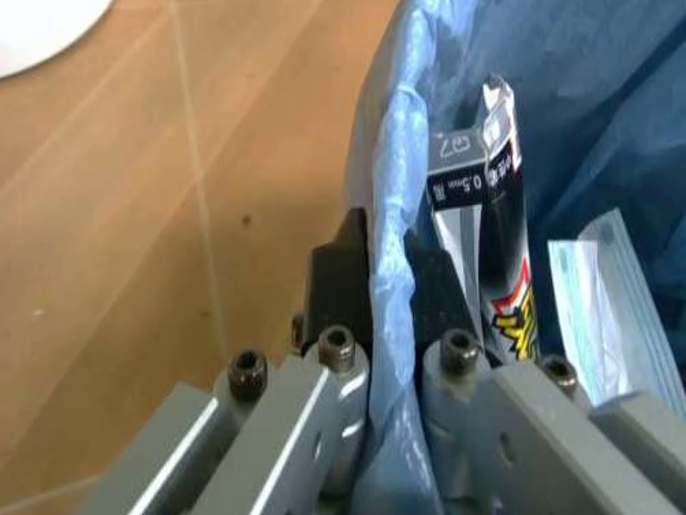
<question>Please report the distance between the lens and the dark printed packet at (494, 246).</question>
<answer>Approx. 15.3 centimeters</answer>
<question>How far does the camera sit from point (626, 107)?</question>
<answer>Approx. 20.1 centimeters</answer>
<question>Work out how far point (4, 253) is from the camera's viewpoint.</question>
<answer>Approx. 39.2 centimeters</answer>
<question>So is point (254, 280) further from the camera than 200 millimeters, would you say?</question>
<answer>Yes</answer>
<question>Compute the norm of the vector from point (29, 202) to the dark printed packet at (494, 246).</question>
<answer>Approx. 43.9 centimeters</answer>
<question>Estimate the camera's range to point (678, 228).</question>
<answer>Approx. 19.4 centimeters</answer>
